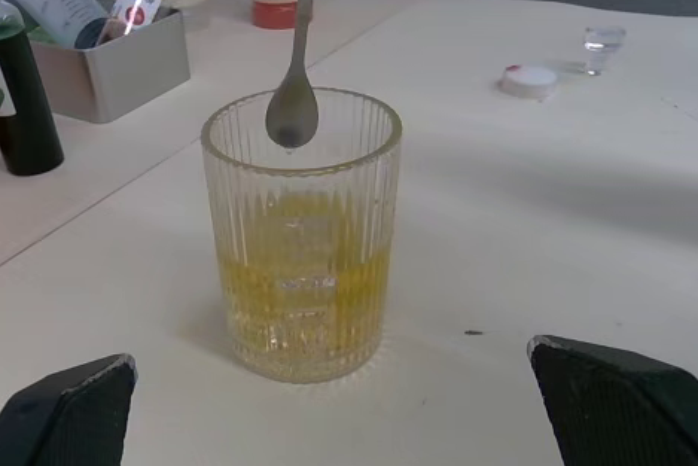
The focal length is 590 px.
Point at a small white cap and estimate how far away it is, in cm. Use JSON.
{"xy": [523, 81], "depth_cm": 42.3}
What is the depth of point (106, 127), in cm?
43.0
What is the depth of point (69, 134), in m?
0.424
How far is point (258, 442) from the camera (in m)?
0.218
